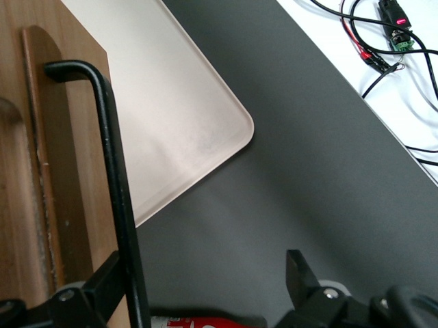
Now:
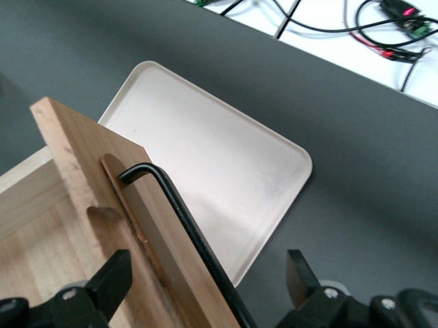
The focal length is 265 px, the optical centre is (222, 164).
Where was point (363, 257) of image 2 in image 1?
[265, 238]
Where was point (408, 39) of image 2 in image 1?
[389, 49]
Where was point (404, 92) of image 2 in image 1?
[364, 99]
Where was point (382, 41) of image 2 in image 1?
[366, 40]
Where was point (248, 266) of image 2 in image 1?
[152, 213]
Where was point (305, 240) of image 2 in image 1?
[218, 206]
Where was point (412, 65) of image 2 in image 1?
[381, 76]
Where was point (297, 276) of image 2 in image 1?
on the gripper
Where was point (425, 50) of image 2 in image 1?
[398, 66]
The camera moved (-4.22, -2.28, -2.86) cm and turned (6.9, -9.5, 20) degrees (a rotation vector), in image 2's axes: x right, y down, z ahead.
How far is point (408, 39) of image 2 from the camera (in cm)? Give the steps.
In image 1: (389, 49)
Lens distortion: small
Corrected for the turn = (389, 49) rotated by (-6.9, 9.5, -20) degrees = (395, 15)
Shift in y = 15 - 39 = -24 px
Pixels from centre = 15 - 164 = -149 px
Depth = (focal length * move down - pixels from centre * move ahead) / shift = (265 * (-2.28) - (-149) * (-2.86)) / (-24) = (-604.2 - 426.14) / (-24) = -1030.34 / (-24) = 42.9 cm
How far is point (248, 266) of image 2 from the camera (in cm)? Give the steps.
In image 1: (152, 213)
Lens distortion: small
Corrected for the turn = (152, 213) rotated by (-6.9, 9.5, -20) degrees = (222, 259)
Shift in x = 222 - 248 = -26 px
Pixels from centre = 222 - 222 = 0 px
Depth = (focal length * move right - pixels from centre * move ahead) / shift = (265 * (-4.22) - 0 * (-2.86)) / (-26) = (-1118.3 - 0) / (-26) = -1118.3 / (-26) = 43.0 cm
